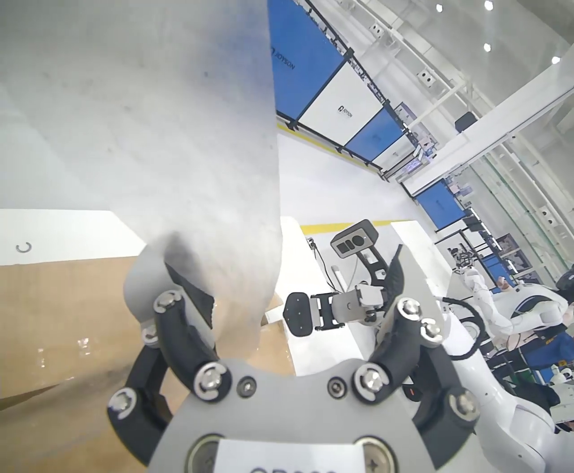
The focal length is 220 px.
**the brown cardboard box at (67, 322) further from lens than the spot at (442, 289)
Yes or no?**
no

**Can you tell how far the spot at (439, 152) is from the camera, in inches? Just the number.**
197.0

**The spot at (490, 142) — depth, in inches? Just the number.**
161.7

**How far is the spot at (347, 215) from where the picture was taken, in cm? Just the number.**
283.3

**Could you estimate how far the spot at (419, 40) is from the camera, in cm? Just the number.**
461.6

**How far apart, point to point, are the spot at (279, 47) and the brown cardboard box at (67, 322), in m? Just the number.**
2.807

